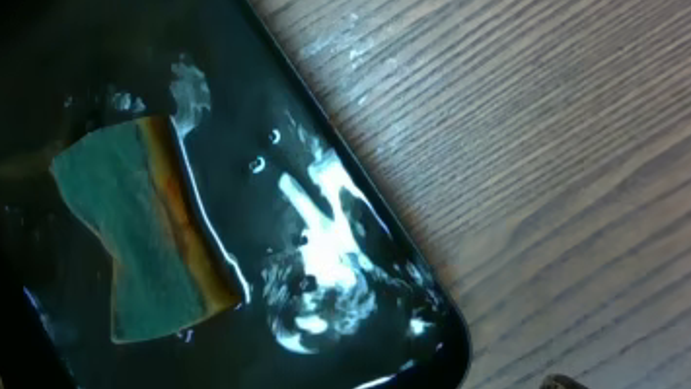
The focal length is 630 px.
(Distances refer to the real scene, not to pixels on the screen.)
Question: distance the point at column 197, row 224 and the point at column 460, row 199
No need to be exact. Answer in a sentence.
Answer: The point at column 197, row 224 and the point at column 460, row 199 sit about 5 inches from each other.

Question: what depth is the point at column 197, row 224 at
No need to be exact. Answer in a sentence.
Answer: The point at column 197, row 224 has a depth from the camera of 11 inches.

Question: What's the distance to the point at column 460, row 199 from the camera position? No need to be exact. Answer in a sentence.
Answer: The camera is separated from the point at column 460, row 199 by 11 inches.

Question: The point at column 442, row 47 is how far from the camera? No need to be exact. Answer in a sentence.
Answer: From where the picture was taken, the point at column 442, row 47 is about 11 inches away.

